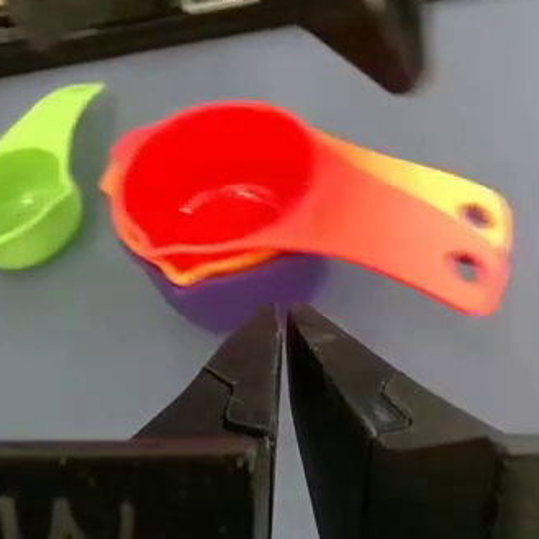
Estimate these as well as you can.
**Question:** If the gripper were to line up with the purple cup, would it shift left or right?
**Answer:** Left.

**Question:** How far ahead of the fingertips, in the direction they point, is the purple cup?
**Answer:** 8 centimetres.

